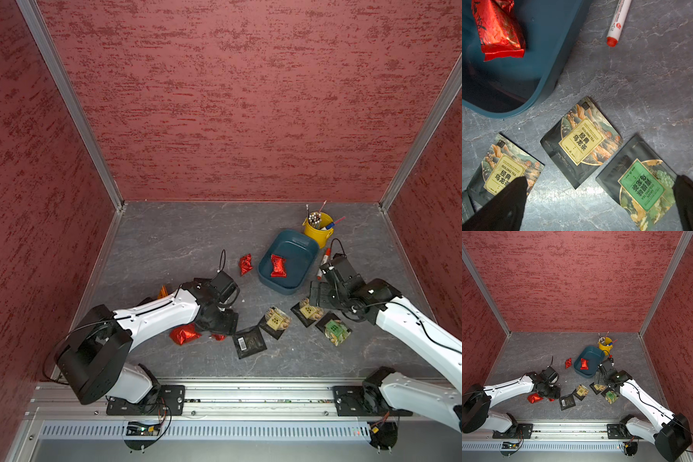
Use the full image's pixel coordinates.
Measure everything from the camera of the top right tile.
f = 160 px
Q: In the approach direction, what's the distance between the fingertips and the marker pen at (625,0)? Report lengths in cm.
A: ~17.7 cm
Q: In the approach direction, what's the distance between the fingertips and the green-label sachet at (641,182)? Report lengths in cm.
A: ~7.5 cm
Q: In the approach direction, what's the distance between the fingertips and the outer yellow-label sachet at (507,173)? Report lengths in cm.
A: ~8.8 cm
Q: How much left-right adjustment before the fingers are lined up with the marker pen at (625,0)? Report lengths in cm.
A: 3.3 cm to the right
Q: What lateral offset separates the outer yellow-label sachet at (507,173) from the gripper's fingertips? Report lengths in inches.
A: 5.0 in to the left
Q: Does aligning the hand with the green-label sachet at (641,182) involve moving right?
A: yes
